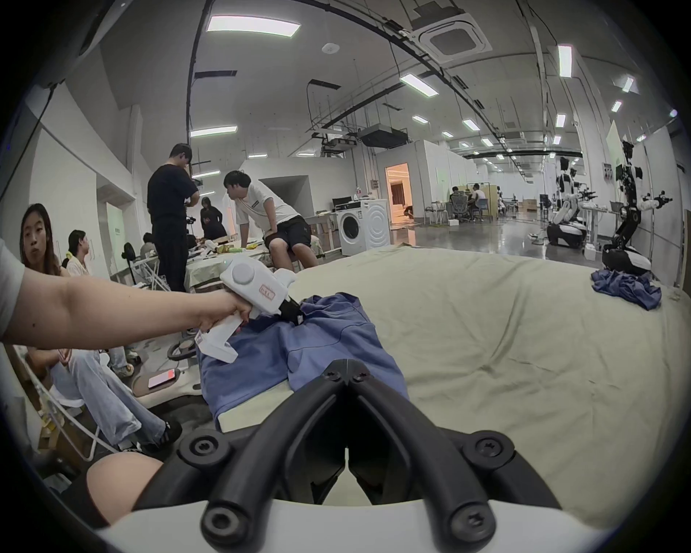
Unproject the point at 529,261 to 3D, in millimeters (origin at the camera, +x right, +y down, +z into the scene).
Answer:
(804, -68, 669)

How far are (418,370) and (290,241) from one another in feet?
4.79

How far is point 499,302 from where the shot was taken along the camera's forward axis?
0.43 metres

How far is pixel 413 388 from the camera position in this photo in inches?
10.17

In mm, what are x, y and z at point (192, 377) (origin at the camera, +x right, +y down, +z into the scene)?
(-722, 473, 728)

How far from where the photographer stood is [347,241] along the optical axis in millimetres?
3214

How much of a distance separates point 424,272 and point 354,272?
286 millimetres

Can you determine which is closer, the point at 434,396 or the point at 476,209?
the point at 434,396

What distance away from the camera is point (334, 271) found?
3.081ft

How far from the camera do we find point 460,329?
36.9cm

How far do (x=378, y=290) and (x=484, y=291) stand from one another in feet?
1.06

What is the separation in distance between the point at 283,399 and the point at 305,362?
7.0 centimetres

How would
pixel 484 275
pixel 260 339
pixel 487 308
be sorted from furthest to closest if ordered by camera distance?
pixel 484 275
pixel 487 308
pixel 260 339

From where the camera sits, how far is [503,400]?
190mm

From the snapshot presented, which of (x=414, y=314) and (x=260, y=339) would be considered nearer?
(x=260, y=339)

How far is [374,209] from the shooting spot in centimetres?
295.0

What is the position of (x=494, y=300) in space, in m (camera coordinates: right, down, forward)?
(0.384, 0.063, 0.443)

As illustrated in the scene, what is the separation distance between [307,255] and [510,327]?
1.40m

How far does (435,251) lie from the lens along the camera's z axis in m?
1.05

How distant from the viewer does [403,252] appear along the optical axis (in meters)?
1.12

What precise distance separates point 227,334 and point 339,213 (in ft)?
9.92

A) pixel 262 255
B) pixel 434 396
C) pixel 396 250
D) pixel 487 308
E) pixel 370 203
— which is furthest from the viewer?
pixel 370 203

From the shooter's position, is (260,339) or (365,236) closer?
(260,339)
